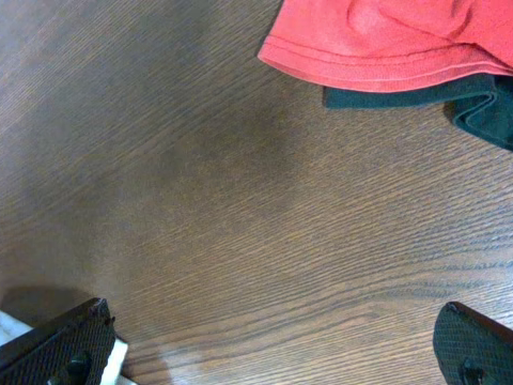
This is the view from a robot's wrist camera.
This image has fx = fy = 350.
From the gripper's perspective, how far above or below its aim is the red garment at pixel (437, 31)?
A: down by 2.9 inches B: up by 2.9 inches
B
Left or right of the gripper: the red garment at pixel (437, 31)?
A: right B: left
A
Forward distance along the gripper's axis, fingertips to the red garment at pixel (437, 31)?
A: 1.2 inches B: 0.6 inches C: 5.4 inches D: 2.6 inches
C
